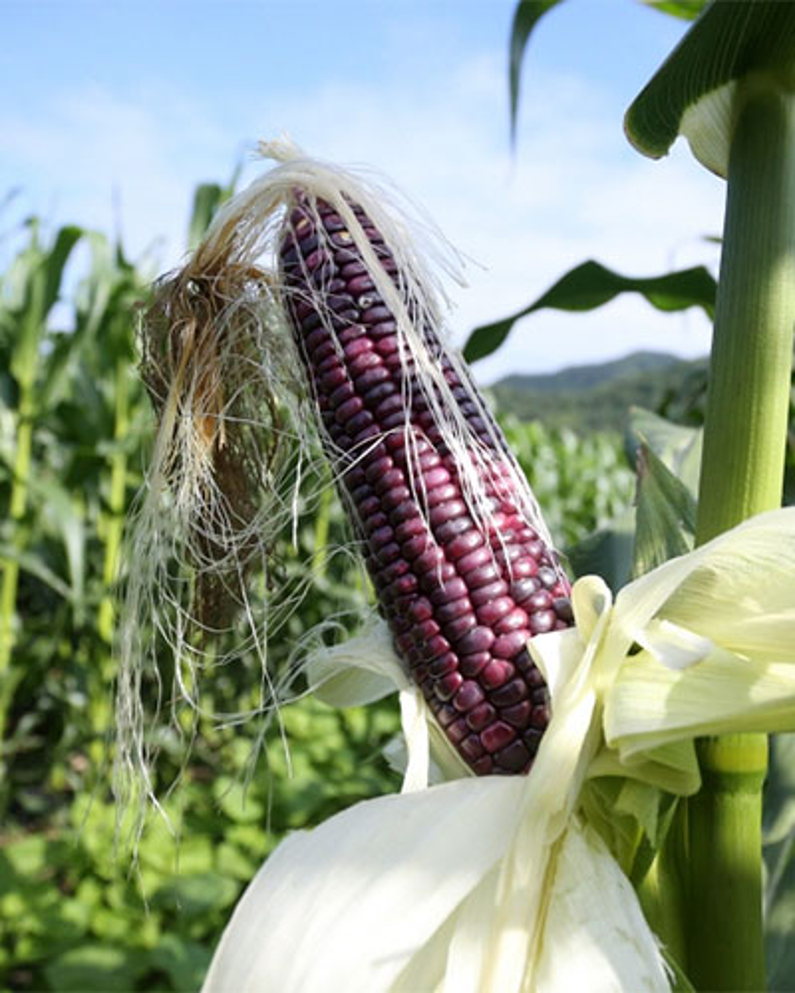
The spot at pixel (752, 26) lies at a distance from the purple corn at (424, 501) of about 0.146 meters.
Relative to the camera, the purple corn sits at a depth of 0.409 meters.
The Euclidean distance from the spot at pixel (565, 682) to the spot at pixel (481, 561) measures 0.039 meters.
